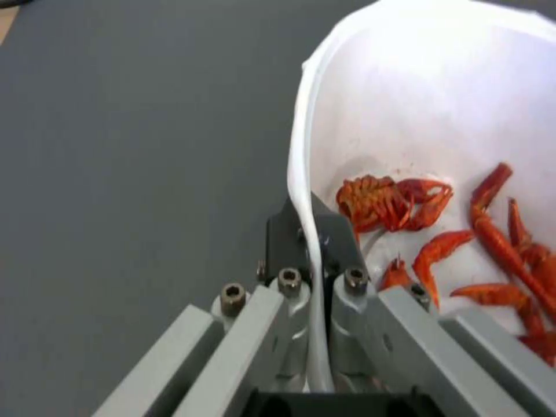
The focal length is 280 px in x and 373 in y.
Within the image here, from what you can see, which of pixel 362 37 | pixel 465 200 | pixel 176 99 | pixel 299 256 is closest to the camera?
pixel 299 256

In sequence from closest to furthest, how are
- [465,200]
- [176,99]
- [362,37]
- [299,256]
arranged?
[299,256] < [362,37] < [465,200] < [176,99]

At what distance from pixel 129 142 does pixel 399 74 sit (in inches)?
8.01

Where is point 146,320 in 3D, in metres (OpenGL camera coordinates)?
(-0.081, -0.051, -0.169)

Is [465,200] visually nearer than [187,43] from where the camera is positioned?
Yes

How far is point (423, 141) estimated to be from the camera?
0.660ft

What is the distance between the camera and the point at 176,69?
0.260 metres

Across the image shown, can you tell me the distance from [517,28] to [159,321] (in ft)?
0.799

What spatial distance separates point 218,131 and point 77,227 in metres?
0.113

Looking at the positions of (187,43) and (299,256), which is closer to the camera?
(299,256)

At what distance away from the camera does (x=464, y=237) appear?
19.1 centimetres

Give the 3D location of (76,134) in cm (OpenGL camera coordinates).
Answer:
(-16.2, 4.4, -22.2)

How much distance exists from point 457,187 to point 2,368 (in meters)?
0.293

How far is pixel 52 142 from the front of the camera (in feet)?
0.711

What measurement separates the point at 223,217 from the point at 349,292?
0.123 metres

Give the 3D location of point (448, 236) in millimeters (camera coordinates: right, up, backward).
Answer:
(115, -14, -192)

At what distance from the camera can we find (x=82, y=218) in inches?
7.58

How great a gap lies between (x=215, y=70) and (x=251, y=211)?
119 mm

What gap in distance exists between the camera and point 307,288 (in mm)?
105

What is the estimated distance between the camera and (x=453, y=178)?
203 millimetres

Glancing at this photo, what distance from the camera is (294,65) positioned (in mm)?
275

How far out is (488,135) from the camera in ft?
0.613

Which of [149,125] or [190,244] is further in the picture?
[149,125]
